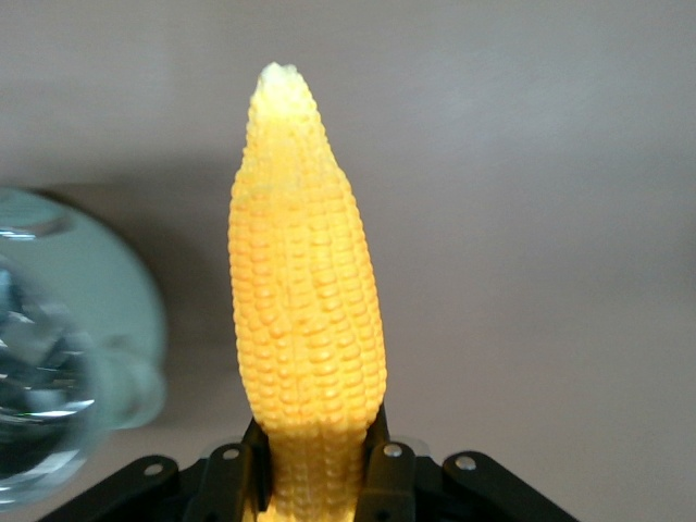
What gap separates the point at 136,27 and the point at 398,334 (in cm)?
37.4

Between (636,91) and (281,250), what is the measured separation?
41.2cm

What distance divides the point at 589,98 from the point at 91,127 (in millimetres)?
455

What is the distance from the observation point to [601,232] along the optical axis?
414 mm

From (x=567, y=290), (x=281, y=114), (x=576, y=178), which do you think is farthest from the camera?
(x=567, y=290)

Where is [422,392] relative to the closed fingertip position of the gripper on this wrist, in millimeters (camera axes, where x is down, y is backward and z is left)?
(83, -301, -90)

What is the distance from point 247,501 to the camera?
94 mm

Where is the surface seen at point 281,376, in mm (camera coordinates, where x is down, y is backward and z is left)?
(33, -120, 20)

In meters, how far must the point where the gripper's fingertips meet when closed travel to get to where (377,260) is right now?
0.27

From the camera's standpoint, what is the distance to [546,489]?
50.5cm

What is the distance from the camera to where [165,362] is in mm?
450

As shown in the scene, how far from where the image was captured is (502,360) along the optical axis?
1.491 ft

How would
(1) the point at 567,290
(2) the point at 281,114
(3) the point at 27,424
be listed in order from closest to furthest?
1. (2) the point at 281,114
2. (3) the point at 27,424
3. (1) the point at 567,290

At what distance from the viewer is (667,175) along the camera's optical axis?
399mm

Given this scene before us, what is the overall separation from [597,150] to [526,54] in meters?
0.11

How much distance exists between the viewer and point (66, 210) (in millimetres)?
365

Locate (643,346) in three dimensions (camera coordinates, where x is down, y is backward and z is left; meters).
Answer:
(0.091, -0.451, -0.317)

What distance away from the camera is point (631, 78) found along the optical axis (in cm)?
37.5

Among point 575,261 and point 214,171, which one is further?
point 575,261

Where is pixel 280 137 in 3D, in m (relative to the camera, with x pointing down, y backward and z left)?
(-0.036, -0.120, 0.020)

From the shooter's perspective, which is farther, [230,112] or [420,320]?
[420,320]

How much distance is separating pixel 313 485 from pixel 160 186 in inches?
13.76

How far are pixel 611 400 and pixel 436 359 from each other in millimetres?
210

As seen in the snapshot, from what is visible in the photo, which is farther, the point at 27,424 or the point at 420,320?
the point at 420,320

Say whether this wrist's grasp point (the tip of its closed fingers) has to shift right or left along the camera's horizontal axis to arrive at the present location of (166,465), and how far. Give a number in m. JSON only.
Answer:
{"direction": "left", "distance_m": 0.037}

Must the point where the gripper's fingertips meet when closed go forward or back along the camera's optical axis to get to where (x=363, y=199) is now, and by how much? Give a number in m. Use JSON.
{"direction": "forward", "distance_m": 0.240}

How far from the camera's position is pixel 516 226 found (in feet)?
1.35
